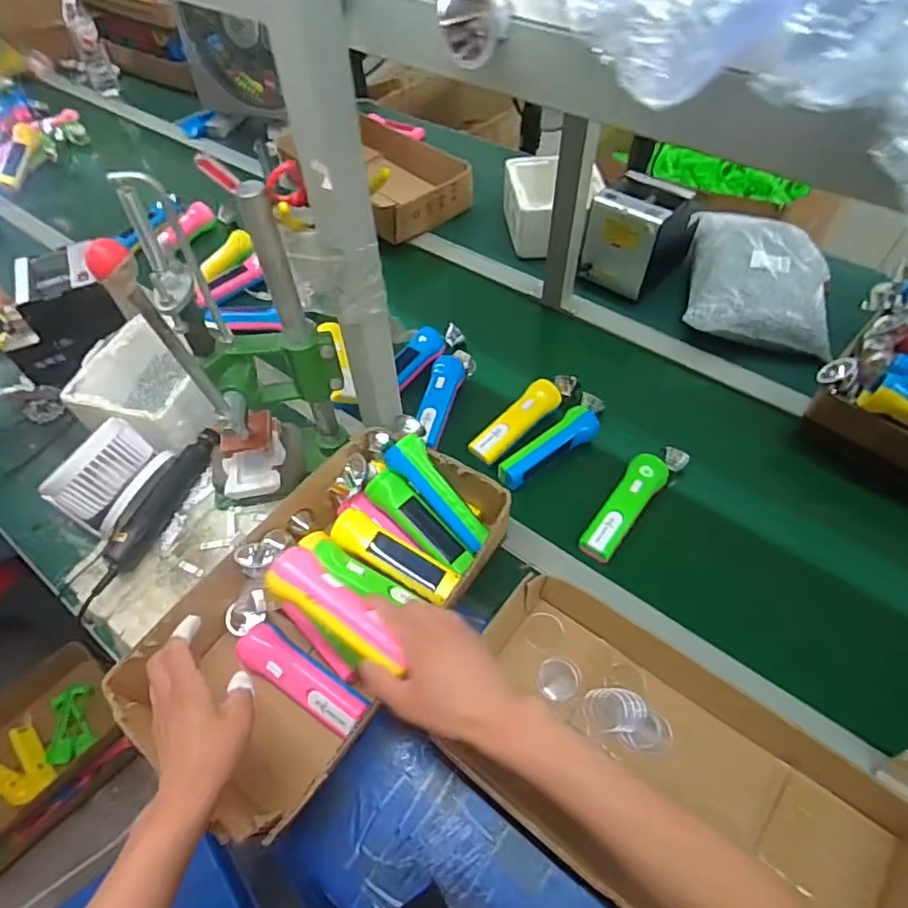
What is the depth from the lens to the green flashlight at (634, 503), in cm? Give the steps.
Edges: (672, 447), (585, 555)
True size parallel to the image plane ≈ 17.7 cm
Size in pixels = sqrt((672 - 585)^2 + (555 - 447)^2) = 139 px
Focal length ≈ 560 px
Depth = focal length * true size / size in pixels = 560 * 17.7 / 139 = 71.3 cm
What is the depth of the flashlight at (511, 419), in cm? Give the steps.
Edges: (478, 459), (556, 385)
True size parallel to the image plane ≈ 15.2 cm
Size in pixels = sqrt((556 - 478)^2 + (459 - 385)^2) = 108 px
Depth = focal length * true size / size in pixels = 560 * 15.2 / 108 = 78.8 cm
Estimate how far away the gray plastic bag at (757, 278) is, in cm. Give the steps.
Edges: (756, 217), (756, 346)
True size parallel to the image plane ≈ 20.7 cm
Size in pixels = 346 - 217 = 129 px
Depth = focal length * true size / size in pixels = 560 * 20.7 / 129 = 89.9 cm
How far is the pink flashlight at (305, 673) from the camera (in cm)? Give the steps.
Edges: (228, 611), (354, 730)
True size parallel to the image plane ≈ 19.0 cm
Size in pixels = sqrt((354 - 228)^2 + (730 - 611)^2) = 173 px
Depth = focal length * true size / size in pixels = 560 * 19.0 / 173 = 61.5 cm
